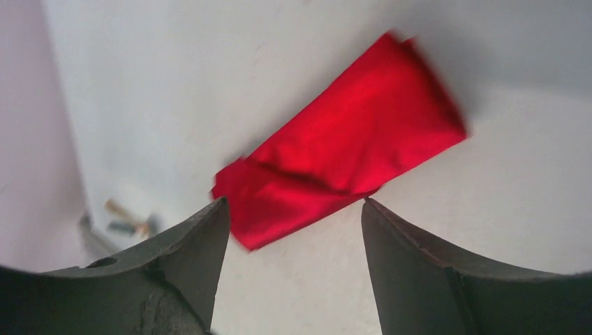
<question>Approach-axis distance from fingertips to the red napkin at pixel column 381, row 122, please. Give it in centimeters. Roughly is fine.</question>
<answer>The approach depth from the fingertips to the red napkin at pixel column 381, row 122 is about 6 cm.</answer>
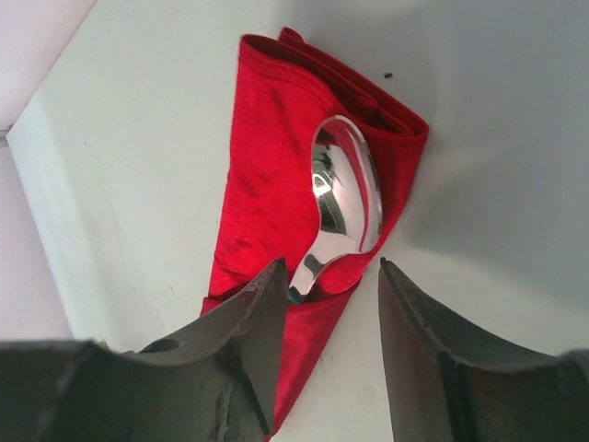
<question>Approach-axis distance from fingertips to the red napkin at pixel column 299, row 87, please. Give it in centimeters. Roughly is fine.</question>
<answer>The approach depth from the fingertips to the red napkin at pixel column 299, row 87 is about 5 cm.</answer>
